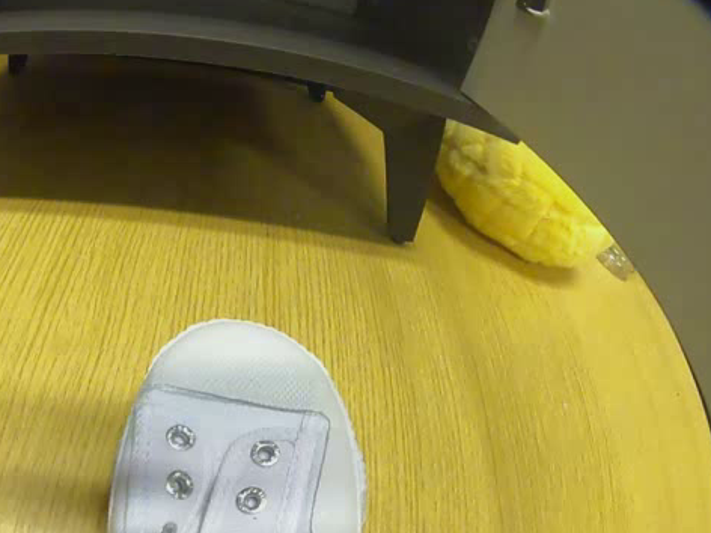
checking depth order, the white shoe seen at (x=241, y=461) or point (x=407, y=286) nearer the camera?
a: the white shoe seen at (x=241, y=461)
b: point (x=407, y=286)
a: the white shoe seen at (x=241, y=461)
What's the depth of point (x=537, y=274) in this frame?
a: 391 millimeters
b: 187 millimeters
a: 391 millimeters
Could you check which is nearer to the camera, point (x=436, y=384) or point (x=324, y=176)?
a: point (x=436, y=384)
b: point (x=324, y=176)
a: point (x=436, y=384)
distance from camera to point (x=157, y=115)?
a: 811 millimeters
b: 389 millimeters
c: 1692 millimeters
b: 389 millimeters
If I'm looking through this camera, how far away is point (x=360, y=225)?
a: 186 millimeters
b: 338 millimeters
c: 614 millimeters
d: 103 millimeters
b: 338 millimeters
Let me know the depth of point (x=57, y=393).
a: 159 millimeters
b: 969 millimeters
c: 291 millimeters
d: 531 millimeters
a: 159 millimeters
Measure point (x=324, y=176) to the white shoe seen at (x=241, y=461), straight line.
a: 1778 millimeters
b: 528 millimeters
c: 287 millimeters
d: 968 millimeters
c: 287 millimeters
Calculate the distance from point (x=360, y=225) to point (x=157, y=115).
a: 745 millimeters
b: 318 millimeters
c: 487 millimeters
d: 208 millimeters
d: 208 millimeters
